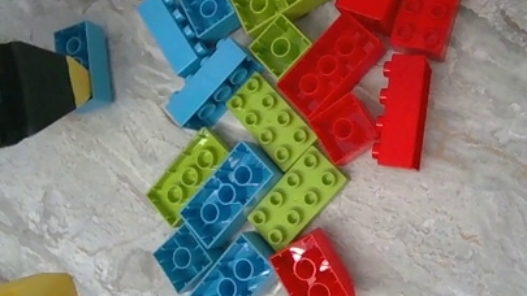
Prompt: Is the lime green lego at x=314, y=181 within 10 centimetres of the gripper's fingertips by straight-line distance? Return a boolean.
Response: False

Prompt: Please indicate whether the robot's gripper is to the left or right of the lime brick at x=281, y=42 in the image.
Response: Right

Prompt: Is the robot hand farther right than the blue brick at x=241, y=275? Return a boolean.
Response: True

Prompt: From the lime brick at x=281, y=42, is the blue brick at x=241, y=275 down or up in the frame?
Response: Down

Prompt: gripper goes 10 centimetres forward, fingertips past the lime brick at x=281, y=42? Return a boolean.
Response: False

